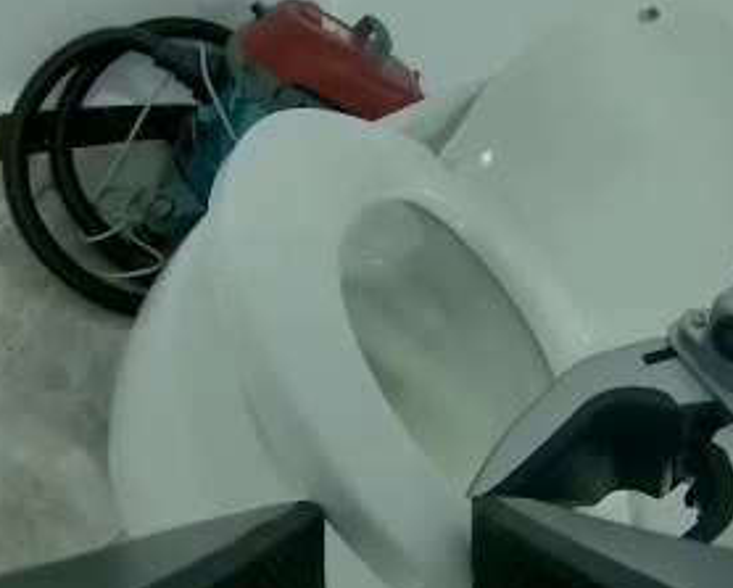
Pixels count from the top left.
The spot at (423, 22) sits 757 mm from the camera.
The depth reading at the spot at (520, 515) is 81 mm.
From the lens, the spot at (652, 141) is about 372 mm away.
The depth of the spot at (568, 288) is 425 mm.
